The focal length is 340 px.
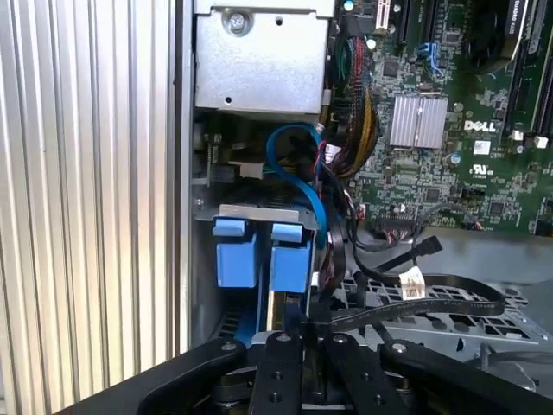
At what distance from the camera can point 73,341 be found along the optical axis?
1.319 feet

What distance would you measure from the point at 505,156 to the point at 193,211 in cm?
27.2

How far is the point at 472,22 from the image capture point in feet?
0.885

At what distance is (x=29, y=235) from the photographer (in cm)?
37.9

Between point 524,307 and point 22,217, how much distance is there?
0.508 m

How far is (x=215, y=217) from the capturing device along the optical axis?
7.58 inches

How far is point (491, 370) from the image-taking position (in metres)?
0.226

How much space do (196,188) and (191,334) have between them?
0.285 ft

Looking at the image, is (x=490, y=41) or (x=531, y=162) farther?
(x=531, y=162)

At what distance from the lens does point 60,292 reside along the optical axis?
389 mm

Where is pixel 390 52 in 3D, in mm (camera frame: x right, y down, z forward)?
(96, -134, 286)

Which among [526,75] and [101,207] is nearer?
[526,75]

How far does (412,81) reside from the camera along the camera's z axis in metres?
0.290

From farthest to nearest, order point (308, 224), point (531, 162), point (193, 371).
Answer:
point (531, 162) → point (308, 224) → point (193, 371)

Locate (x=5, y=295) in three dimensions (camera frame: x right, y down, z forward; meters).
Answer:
(-0.321, 0.099, 0.399)

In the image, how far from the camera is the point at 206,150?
203 millimetres

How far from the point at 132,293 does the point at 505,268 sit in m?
0.388

